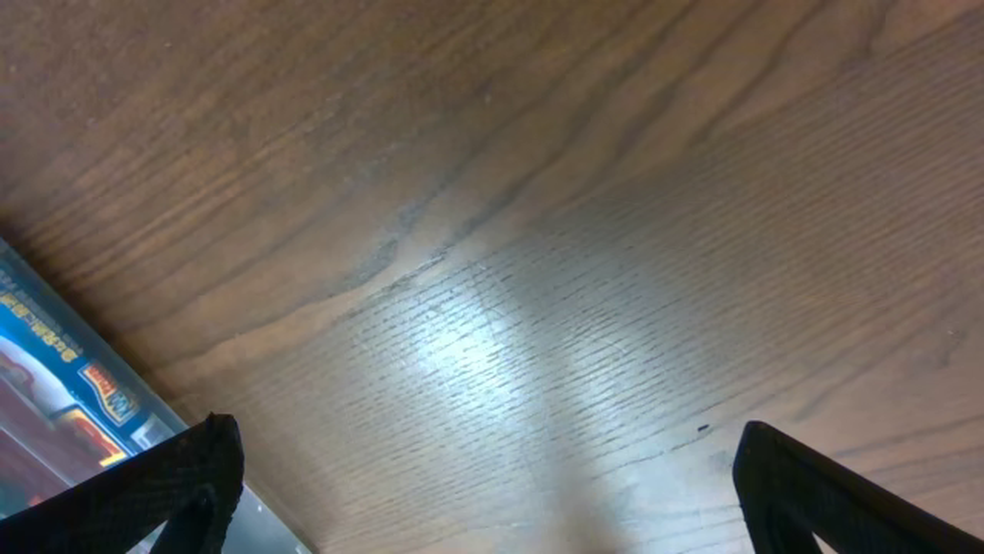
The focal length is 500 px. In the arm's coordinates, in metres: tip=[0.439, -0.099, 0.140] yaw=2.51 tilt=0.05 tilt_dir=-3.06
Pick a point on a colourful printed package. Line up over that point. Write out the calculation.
Colourful printed package: pixel (83, 414)
Where the gripper would land: (478, 225)
Gap right in the image ≈ -0.194 m
Gap up in the image ≈ -0.090 m
Image right, in the arm's axes = (cos(yaw), sin(yaw)) = (cos(2.51), sin(2.51)) = (-0.807, 0.590)
Image up, in the arm's axes = (-sin(yaw), cos(yaw)) = (-0.590, -0.807)
Move = gap right × image right + gap up × image up = -0.194 × (-0.807, 0.590) + (-0.090) × (-0.590, -0.807) = (0.210, -0.042) m
Target = tip + move = (0.439, -0.099) + (0.210, -0.042) = (0.649, -0.141) m
Distance to move = √(0.210² + (-0.042)²) = 0.214 m
Lined up already (within 0.02 m)? 0.214 ≥ 0.02, so no
